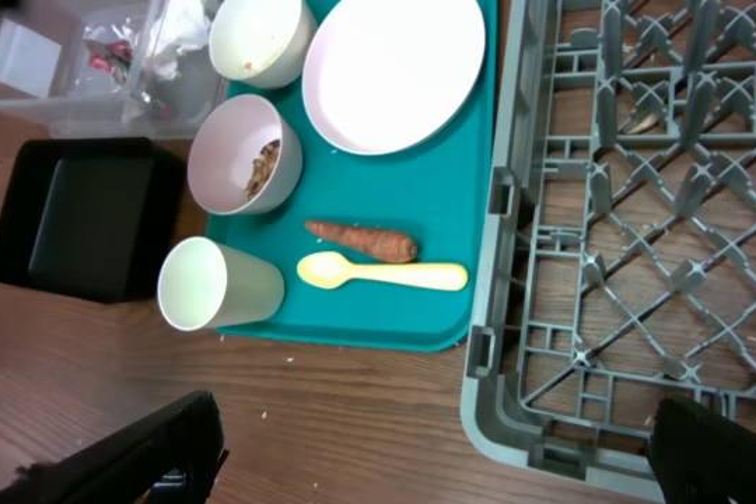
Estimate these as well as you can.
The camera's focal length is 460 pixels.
Question: Which horizontal direction in the frame leads the white cup located at (220, 289) to the white-pinkish plate located at (394, 58)?
Answer: right

Question: Does a 0.2 m forward stroke of the gripper leave the fingertips short of the white-pinkish plate located at (394, 58)? Return a boolean.
Answer: True

Question: For the white-pinkish plate located at (394, 58) to reach the white cup located at (220, 289), which vertical direction in the image does it need to move?
Answer: down

Question: Looking across the image horizontally, which side of the carrot stick located at (385, 244) are the gripper fingers on?
Answer: right

Question: On screen, is the white-pinkish plate located at (394, 58) positioned down or up compared with the carrot stick located at (385, 244)?
Answer: up

